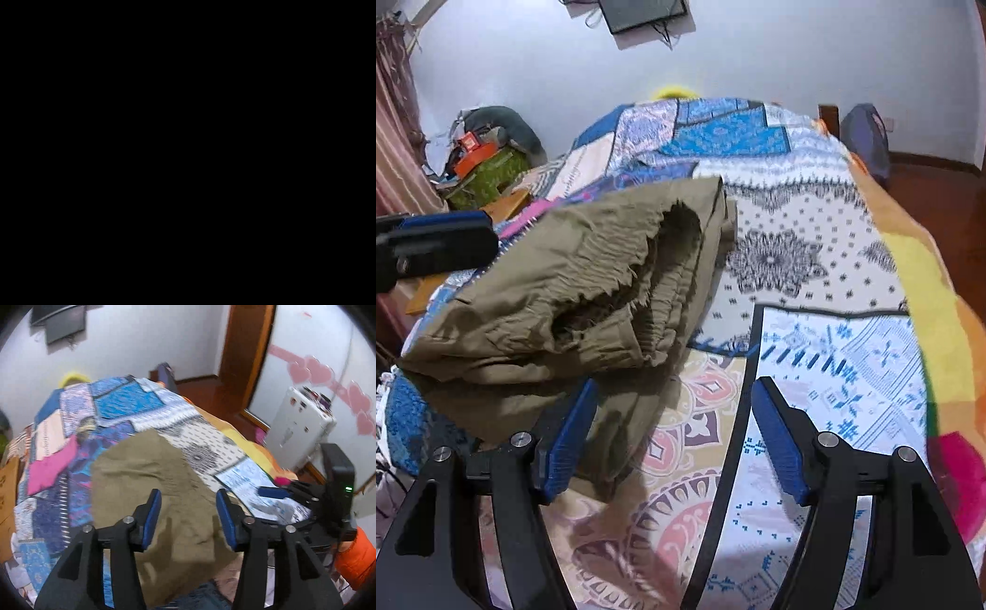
<question>Is the white cabinet @ (x=303, y=427) or is the pants @ (x=150, y=469) the farther one from the camera?</question>
<answer>The white cabinet.</answer>
<question>Please determine how far apart the white cabinet @ (x=303, y=427) and the pants @ (x=150, y=469) are. In m, please.</question>
<answer>~0.892m.</answer>
<question>What depth does the camera see the wooden door @ (x=247, y=352) at in m?</question>
<answer>~1.497m.</answer>
<question>depth of point (x=154, y=574)
In m, please.</question>
<answer>~0.130m.</answer>
<question>Say the depth of point (x=195, y=546). In m, please.</question>
<answer>~0.165m.</answer>
<question>How far is point (x=214, y=376) from the wooden door @ (x=247, y=352) in m?</question>
<answer>~0.771m.</answer>
<question>Okay, point (x=214, y=376) versus point (x=183, y=424): which one's closer to the camera?</question>
<answer>Point (x=183, y=424).</answer>
<question>For this image, determine the depth of point (x=220, y=473). In m, please.</question>
<answer>~0.314m.</answer>
